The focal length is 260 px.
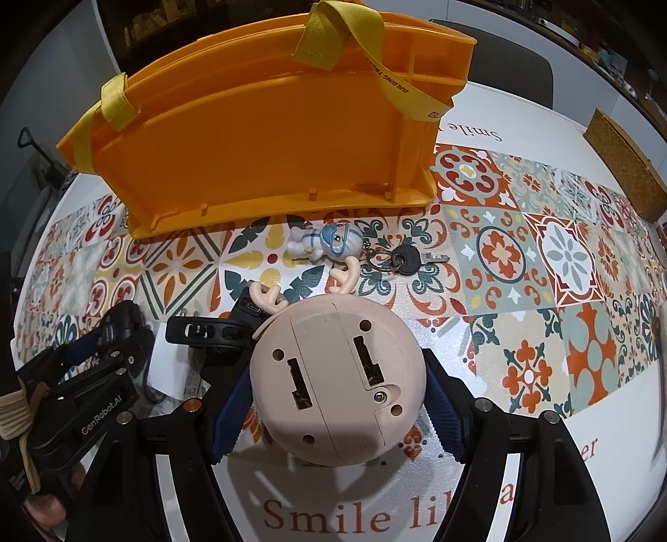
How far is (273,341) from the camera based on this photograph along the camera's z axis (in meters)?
0.09

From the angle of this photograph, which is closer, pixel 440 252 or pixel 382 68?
pixel 382 68

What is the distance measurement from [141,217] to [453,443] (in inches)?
10.63

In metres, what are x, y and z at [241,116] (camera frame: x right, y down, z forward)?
(-0.054, -0.097, 0.114)

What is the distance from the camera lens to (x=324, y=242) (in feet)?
0.54

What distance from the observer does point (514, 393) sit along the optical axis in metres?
0.13

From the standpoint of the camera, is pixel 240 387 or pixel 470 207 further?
pixel 470 207

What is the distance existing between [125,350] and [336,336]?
0.16 m

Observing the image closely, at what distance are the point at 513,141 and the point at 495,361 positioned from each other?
1.020 ft

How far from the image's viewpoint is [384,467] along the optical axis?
0.406ft

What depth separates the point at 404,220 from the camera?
0.20 m

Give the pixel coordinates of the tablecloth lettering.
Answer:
(334, 517)

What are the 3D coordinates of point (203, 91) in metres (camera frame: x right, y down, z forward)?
(-0.071, -0.105, 0.093)

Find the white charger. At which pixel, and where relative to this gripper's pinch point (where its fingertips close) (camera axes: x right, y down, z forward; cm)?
(167,367), offset (-10.9, 1.5, 0.3)

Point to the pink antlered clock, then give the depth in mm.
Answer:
[338,380], 89 mm

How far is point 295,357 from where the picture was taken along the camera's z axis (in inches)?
3.61

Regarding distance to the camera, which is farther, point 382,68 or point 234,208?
point 234,208

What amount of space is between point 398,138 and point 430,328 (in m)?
0.12

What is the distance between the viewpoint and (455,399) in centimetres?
7.7

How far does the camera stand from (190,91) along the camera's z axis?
9.0cm
